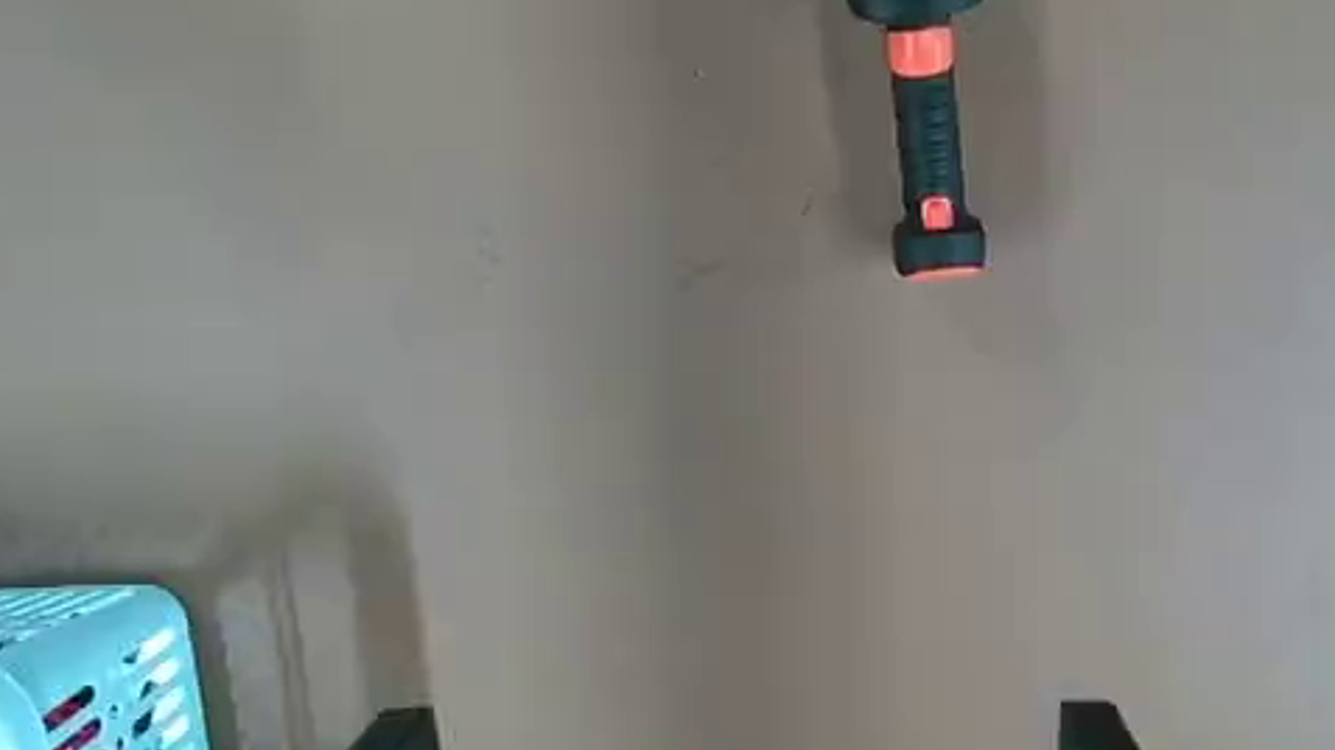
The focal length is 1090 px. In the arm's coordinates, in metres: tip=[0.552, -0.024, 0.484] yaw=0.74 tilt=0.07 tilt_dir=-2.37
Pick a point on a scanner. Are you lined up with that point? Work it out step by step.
Scanner: pixel (936, 118)
Where the gripper would land: (862, 329)
Offset right in the picture ≈ 0.039 m
Offset up in the picture ≈ 0.114 m
Picture right, in the arm's axes = (cos(yaw), sin(yaw)) = (cos(0.74), sin(0.74)) = (0.738, 0.674)
Picture up, in the arm's axes = (-sin(yaw), cos(yaw)) = (-0.674, 0.738)
Move = offset right × picture right + offset up × picture up = 0.039 × (0.738, 0.674) + 0.114 × (-0.674, 0.738) = (-0.048, 0.110) m
Goal = tip + move = (0.552, -0.024) + (-0.048, 0.110) = (0.504, 0.086) m
Distance to move = √((-0.048)² + 0.110²) = 0.120 m
Lined up (within 0.02 m)? 0.120 ≥ 0.02, so no
